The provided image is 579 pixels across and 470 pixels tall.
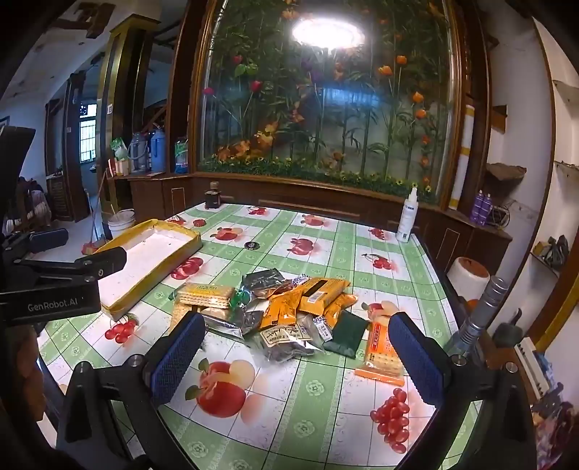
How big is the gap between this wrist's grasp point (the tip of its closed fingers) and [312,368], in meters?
0.181

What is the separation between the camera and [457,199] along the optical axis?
1.272m

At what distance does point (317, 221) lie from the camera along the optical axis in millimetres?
721

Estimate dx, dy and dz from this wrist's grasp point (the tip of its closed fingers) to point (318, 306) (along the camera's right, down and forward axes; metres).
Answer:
(0.033, 0.050, 0.198)

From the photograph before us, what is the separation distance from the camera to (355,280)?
449 millimetres

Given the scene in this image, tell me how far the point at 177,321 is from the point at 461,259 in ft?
4.681

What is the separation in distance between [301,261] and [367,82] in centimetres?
126.9

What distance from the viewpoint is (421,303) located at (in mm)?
392

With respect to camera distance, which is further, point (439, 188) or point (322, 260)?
point (439, 188)

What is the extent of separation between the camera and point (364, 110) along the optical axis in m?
1.157

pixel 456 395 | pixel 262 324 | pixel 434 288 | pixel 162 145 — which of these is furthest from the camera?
pixel 162 145

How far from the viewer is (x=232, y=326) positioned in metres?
0.273

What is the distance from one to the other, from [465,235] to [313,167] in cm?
110.0

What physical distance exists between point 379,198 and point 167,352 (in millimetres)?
1400

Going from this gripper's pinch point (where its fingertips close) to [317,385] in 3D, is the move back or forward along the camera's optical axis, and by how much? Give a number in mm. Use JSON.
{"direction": "forward", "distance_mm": 110}

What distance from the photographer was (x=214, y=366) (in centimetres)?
24.7

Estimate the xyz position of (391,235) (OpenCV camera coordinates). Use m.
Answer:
(0.315, -0.043, 0.685)

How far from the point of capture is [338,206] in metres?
1.376

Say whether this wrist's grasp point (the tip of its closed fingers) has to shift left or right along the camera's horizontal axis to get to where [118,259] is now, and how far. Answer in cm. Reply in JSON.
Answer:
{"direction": "left", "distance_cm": 13.5}

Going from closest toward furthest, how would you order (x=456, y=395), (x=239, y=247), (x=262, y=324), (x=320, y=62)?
(x=456, y=395)
(x=262, y=324)
(x=239, y=247)
(x=320, y=62)

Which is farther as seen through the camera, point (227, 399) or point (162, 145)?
point (162, 145)

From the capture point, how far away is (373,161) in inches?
51.46

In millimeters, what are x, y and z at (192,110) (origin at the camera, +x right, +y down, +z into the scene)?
(-755, -1014, 1269)

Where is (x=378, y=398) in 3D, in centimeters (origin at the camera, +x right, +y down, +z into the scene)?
(10.4, 18.8, 21.9)

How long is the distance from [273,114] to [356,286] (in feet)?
4.212

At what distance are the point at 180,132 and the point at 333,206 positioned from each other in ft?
4.422

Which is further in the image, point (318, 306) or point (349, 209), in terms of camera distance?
point (349, 209)
